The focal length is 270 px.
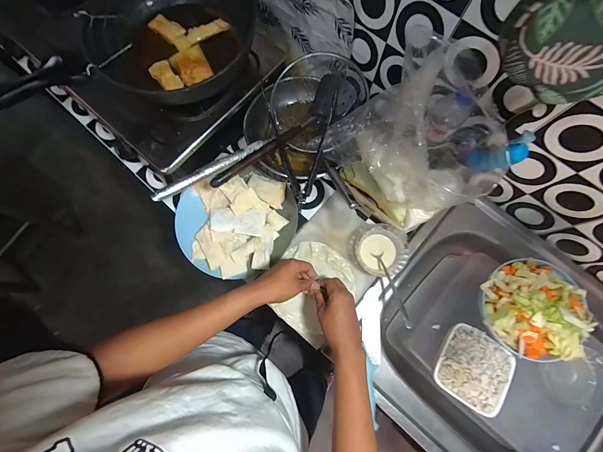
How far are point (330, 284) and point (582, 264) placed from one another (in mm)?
566

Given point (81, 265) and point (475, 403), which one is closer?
point (475, 403)

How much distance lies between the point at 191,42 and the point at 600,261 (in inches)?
37.37

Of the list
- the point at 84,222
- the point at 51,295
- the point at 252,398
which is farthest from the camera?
the point at 84,222

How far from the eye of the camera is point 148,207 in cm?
159.2

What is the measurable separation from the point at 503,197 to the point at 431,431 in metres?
0.508

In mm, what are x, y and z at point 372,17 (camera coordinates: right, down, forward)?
(131, -386, 492)

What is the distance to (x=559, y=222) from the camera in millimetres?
538

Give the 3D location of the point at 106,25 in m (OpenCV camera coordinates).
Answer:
(-0.356, -0.366, 0.486)

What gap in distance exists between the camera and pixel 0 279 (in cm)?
120.0

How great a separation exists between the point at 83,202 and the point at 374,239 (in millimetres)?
1639

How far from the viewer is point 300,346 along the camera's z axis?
133.1 centimetres

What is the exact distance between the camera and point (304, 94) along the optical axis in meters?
0.630

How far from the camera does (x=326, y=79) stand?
2.004 ft

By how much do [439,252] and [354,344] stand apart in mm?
414

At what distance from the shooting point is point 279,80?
1.962ft

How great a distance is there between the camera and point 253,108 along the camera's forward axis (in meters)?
0.600

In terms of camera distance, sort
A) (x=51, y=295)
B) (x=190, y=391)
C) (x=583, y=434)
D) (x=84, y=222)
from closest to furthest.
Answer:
(x=190, y=391) → (x=583, y=434) → (x=51, y=295) → (x=84, y=222)

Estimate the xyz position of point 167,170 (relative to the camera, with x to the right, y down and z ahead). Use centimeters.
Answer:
(-27.4, -11.3, 54.2)

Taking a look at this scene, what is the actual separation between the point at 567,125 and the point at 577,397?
19.48 inches

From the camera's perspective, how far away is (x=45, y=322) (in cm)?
127.6

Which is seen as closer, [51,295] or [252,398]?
[252,398]

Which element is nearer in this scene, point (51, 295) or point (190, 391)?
point (190, 391)
